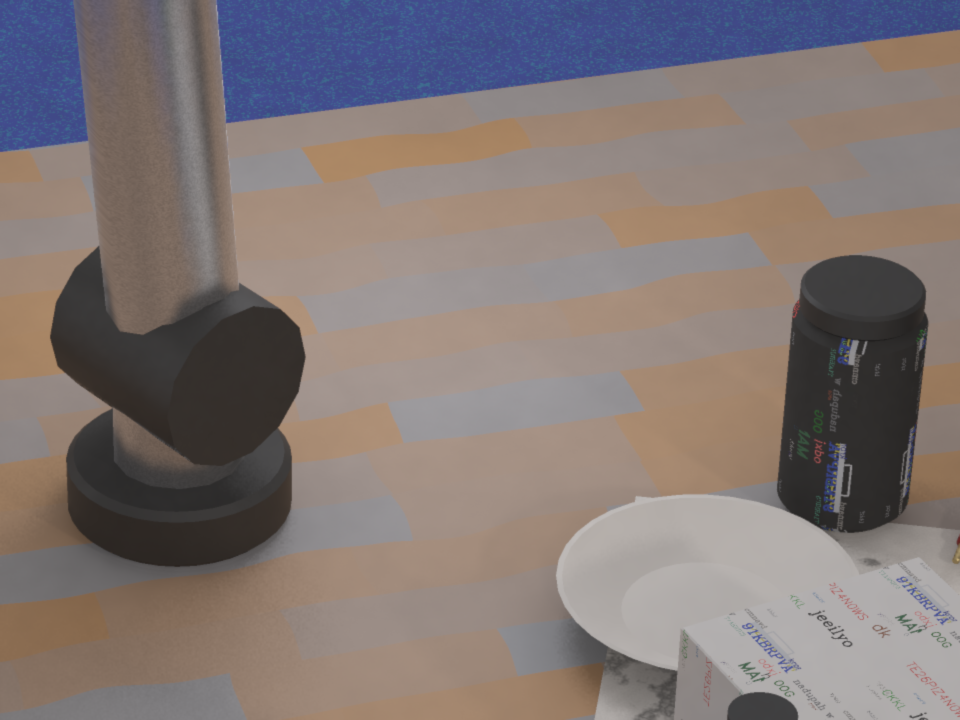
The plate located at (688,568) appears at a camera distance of 1.94 metres.
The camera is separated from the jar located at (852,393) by 1.92 metres.
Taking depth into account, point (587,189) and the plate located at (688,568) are 0.41 metres apart.
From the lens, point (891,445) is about 1.95 metres away.
